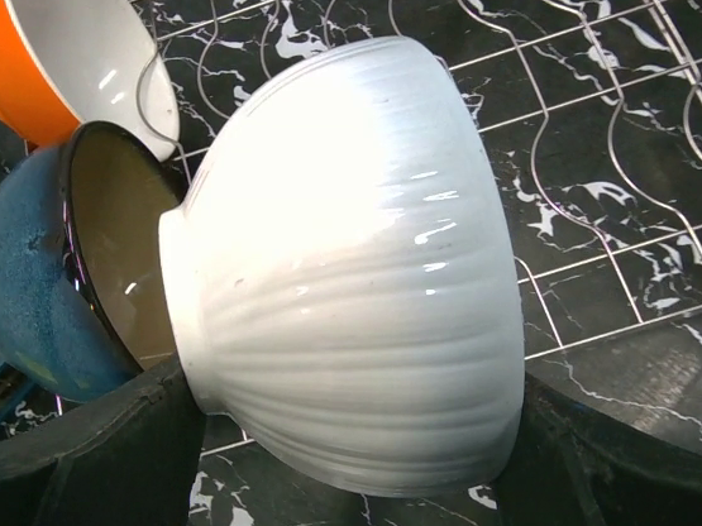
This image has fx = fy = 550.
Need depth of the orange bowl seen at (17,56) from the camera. 8.7 in
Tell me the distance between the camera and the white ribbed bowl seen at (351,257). 3.7 in
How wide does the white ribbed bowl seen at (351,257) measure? 2.8 in
